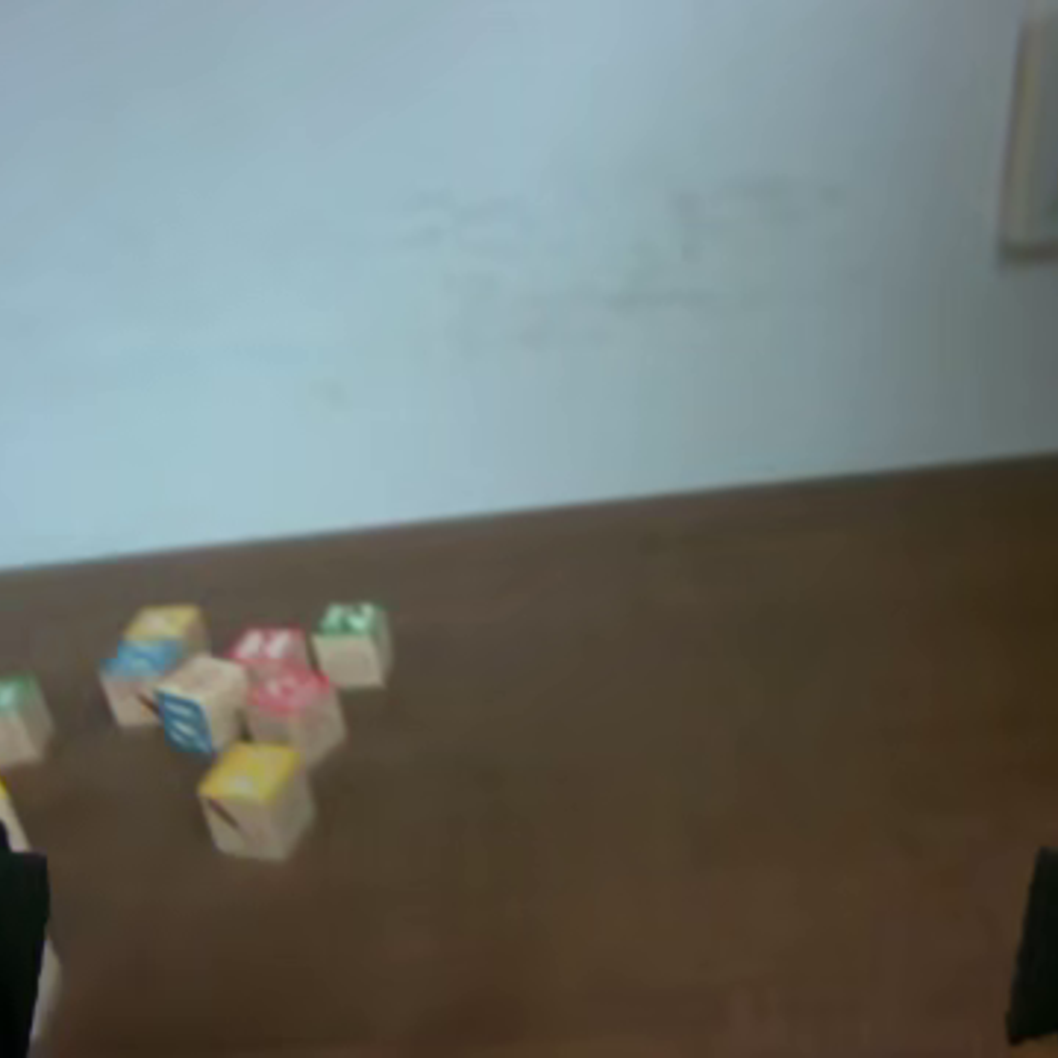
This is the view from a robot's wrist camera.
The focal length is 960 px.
Suppose the blue-faced cube near (204, 692) gets nudged to the left in the picture; would it end up more centred? Answer in JSON. Answer: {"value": "no"}
If the hand sits mid-frame, which side of it, left or right, has less room to spare because of the yellow-faced cube near (254, 792)? Answer in JSON. Answer: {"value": "left"}
